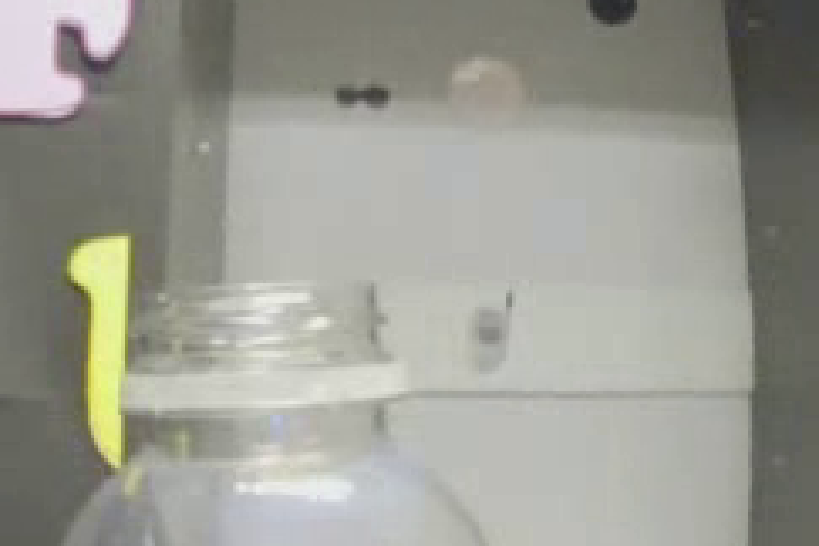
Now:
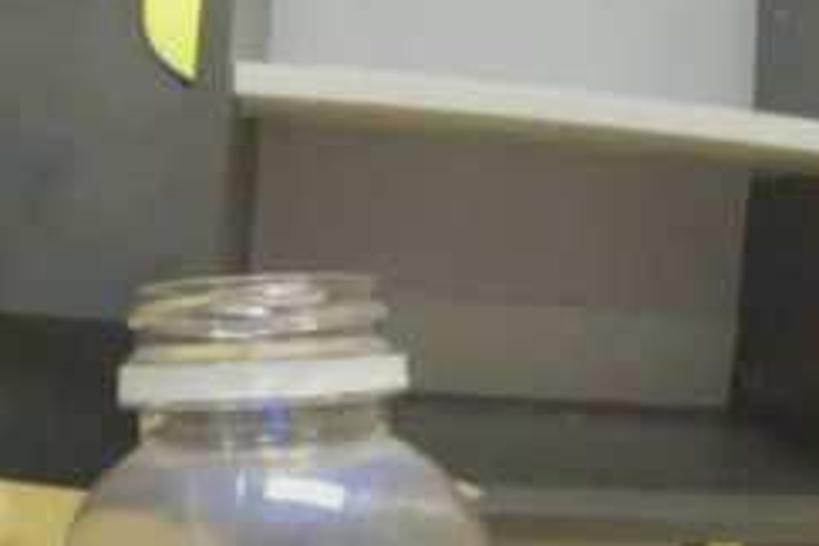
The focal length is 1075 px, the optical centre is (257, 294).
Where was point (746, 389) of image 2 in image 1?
out of view
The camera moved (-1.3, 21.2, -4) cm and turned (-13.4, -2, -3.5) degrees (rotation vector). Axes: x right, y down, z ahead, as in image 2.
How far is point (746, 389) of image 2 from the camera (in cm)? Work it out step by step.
In image 1: out of view, so can't triangulate
Estimated depth ~ 68.1 cm
